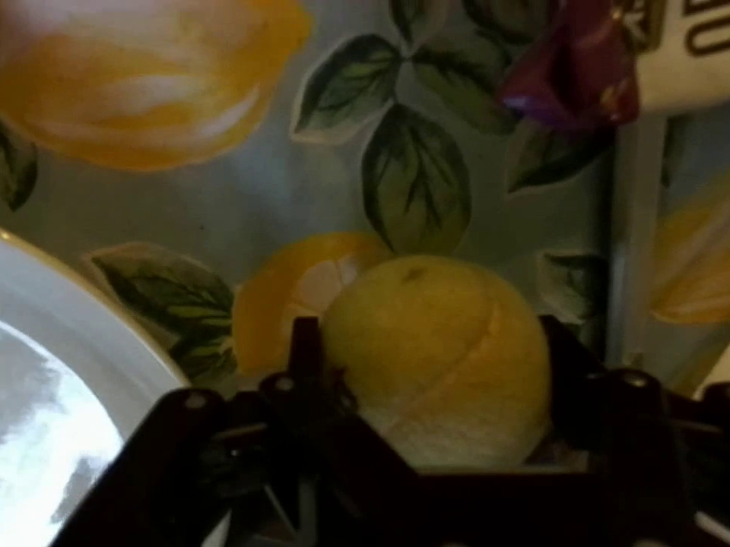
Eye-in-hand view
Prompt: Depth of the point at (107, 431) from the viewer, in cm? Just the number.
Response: 18.5

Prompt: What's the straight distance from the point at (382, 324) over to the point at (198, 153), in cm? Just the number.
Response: 6.9

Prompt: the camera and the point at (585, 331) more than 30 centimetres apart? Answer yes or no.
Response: no

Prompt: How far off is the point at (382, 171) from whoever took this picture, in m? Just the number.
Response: 0.160

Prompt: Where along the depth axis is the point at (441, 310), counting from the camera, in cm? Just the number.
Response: 13.2

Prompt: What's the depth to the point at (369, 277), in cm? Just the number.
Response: 14.5

